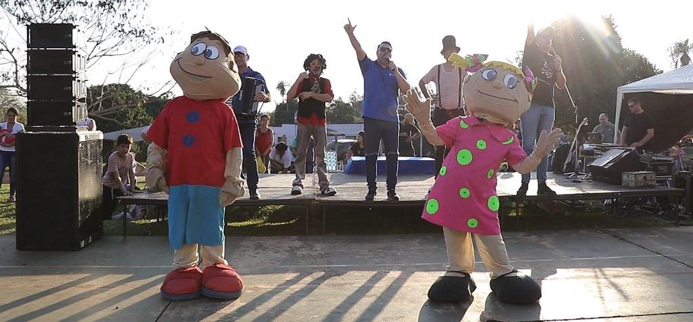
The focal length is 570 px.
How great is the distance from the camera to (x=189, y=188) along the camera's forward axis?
4121 millimetres

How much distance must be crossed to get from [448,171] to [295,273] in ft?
5.27

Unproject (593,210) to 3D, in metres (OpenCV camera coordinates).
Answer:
(3.84, 0.77, 8.93)

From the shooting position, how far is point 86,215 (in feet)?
18.6

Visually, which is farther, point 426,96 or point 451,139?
point 426,96

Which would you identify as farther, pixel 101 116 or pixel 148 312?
pixel 101 116

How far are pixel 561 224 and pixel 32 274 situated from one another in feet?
20.0

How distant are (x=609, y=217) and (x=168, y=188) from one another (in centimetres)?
620

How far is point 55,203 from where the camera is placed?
17.8 feet

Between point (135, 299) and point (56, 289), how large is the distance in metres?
0.71

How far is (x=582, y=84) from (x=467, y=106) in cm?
2969

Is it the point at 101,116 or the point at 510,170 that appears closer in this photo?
the point at 510,170

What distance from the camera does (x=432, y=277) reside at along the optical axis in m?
4.72

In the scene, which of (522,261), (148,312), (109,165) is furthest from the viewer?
(109,165)

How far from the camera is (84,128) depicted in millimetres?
5773

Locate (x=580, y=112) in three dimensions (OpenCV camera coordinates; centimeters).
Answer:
(1266, -263, 3097)

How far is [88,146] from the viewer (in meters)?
5.69

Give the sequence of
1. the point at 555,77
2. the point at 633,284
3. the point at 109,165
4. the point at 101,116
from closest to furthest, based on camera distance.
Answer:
the point at 633,284, the point at 555,77, the point at 109,165, the point at 101,116

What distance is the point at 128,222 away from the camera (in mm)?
7516

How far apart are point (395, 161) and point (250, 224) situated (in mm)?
2366

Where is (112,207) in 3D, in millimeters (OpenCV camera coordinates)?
(-3089, 617, 7578)

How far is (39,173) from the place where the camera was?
17.7 feet

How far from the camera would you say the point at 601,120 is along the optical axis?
44.0ft
